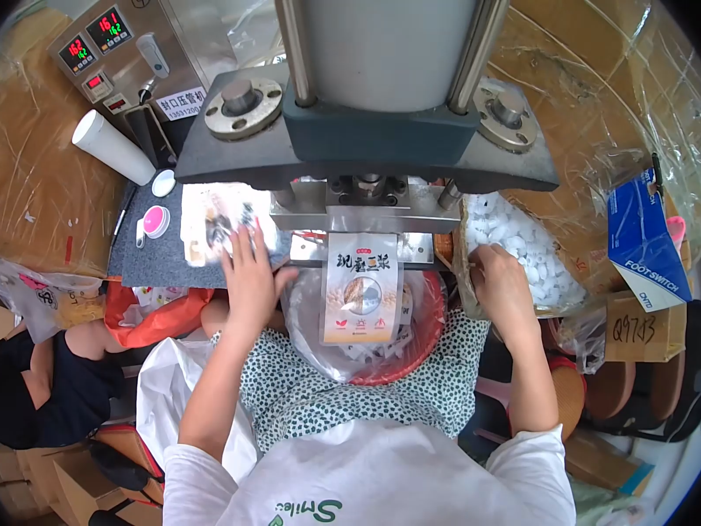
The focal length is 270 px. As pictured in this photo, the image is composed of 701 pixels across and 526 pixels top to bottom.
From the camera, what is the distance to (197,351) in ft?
1.718

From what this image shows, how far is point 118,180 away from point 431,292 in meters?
0.722

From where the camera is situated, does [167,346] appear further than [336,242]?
Yes

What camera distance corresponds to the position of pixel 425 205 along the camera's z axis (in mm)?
286

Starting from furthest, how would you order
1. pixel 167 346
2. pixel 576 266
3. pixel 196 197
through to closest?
pixel 167 346 > pixel 196 197 > pixel 576 266

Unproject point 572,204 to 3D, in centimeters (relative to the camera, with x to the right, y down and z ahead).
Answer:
(24.8, -6.5, 21.9)

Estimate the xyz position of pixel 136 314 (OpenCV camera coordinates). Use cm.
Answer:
(-58.5, 14.0, 55.6)

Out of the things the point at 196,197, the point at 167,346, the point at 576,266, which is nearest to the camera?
the point at 576,266

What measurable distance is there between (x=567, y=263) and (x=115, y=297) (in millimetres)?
953

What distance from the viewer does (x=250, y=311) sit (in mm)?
339

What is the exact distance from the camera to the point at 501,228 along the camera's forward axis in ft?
1.113

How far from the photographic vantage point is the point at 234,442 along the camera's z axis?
0.457m

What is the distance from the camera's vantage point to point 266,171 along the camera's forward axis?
0.469ft

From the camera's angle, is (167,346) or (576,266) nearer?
(576,266)

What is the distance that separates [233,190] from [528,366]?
0.490 metres

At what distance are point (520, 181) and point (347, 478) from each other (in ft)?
0.910

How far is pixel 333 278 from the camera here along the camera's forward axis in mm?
339

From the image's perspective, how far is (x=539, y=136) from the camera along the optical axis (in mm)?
140

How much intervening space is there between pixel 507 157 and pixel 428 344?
49.0cm

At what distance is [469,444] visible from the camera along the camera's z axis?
2.843 ft

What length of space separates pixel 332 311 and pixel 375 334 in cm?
6.8

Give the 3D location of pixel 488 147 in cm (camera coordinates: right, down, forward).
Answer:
(8.3, -6.9, 13.6)
